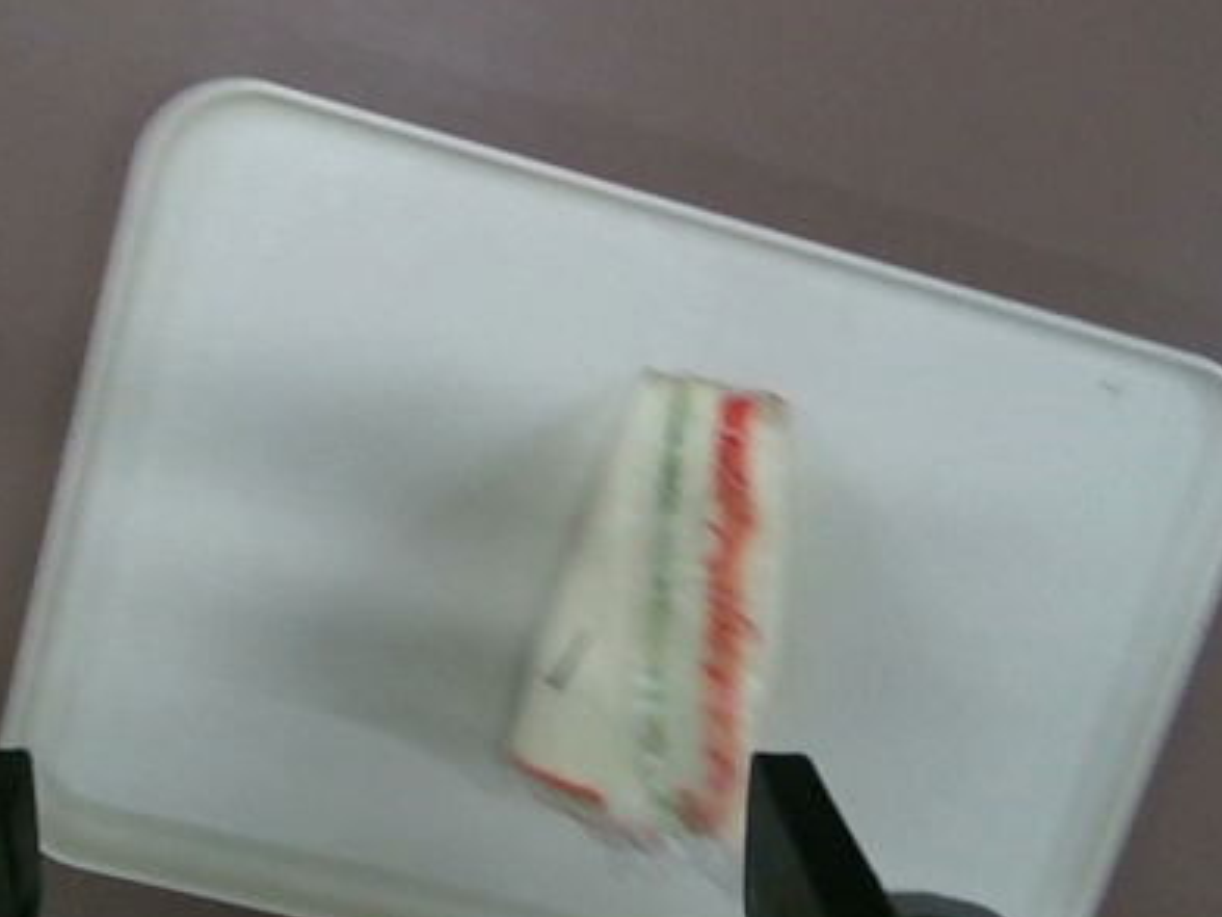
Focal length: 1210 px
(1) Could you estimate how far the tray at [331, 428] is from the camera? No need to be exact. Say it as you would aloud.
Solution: Thirty-nine centimetres.
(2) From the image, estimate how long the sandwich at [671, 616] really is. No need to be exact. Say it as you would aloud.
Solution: Fourteen centimetres.
